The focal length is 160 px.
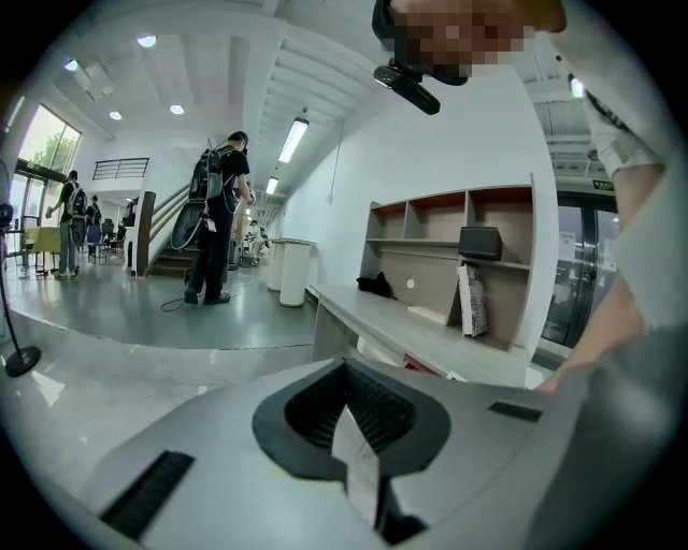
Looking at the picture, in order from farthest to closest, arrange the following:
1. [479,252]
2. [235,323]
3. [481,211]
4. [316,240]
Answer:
1. [316,240]
2. [235,323]
3. [481,211]
4. [479,252]

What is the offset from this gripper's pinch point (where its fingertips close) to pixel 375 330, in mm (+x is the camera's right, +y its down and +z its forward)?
(94, 111, 366)

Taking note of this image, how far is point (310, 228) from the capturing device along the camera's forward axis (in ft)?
8.381

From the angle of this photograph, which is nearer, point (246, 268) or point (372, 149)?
point (372, 149)

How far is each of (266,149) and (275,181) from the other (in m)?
0.927

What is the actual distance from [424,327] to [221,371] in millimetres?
1110

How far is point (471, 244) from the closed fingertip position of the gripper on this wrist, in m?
0.560

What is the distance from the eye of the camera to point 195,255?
7.633ft

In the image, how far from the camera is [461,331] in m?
0.524

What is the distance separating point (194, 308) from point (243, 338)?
2.450 feet

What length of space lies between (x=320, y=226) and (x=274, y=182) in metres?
2.679

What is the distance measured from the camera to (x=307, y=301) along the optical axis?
2.199 m

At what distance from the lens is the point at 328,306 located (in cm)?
85.8

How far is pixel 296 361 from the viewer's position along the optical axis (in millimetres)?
961

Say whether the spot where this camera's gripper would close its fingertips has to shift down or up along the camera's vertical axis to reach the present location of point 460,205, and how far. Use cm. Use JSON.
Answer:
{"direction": "up", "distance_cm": 39.5}

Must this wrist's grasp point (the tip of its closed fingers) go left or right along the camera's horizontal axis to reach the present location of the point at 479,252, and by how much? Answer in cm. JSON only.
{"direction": "right", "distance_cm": 43.2}

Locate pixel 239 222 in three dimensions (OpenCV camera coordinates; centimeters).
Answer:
(-290.9, -152.2, 399.2)

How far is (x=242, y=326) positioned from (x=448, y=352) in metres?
1.380

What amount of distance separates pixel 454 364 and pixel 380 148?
1.580 metres

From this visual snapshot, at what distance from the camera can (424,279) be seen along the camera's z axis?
2.697 ft

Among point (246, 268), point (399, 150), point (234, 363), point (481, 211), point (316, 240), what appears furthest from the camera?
point (246, 268)

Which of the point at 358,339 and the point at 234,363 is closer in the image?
the point at 234,363

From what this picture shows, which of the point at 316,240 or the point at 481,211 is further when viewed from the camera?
the point at 316,240

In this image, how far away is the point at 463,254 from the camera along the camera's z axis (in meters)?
0.473

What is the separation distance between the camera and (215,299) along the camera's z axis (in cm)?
144.6

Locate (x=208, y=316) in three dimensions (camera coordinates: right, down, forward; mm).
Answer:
(-1179, 349, 1160)

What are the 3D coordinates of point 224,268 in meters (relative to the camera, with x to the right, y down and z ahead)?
(-1.210, -0.089, 1.441)
